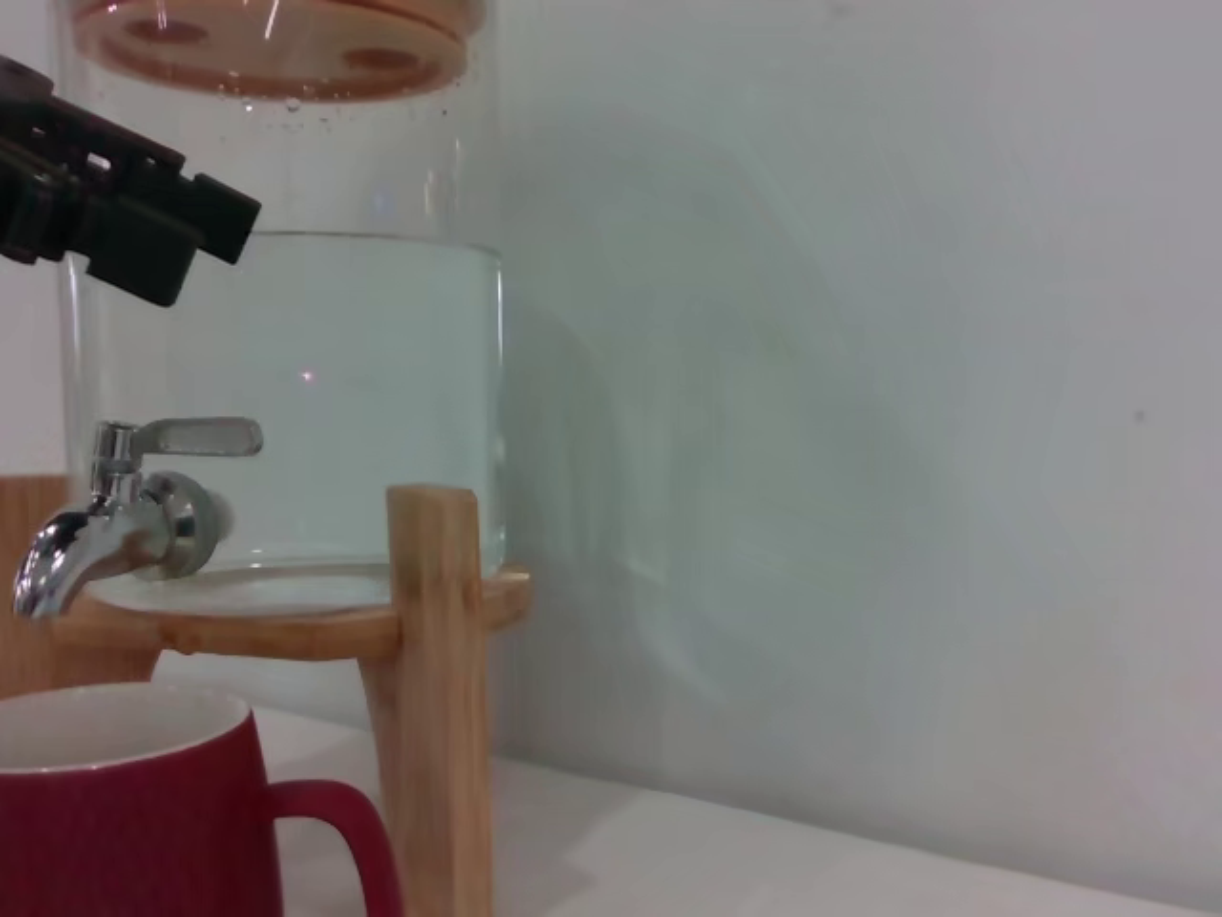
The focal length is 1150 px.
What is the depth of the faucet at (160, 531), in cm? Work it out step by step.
Physical size ~ 4.0 cm
Edges: (92, 493), (209, 559)
Size in pixels = sqrt((209 - 92)**2 + (559 - 493)**2) = 134 px
Depth = focal length * physical size / size in pixels = 1150 * 4.0 / 134 = 34.3 cm
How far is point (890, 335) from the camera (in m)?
0.429
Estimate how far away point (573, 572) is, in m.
0.524
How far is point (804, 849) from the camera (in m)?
0.444
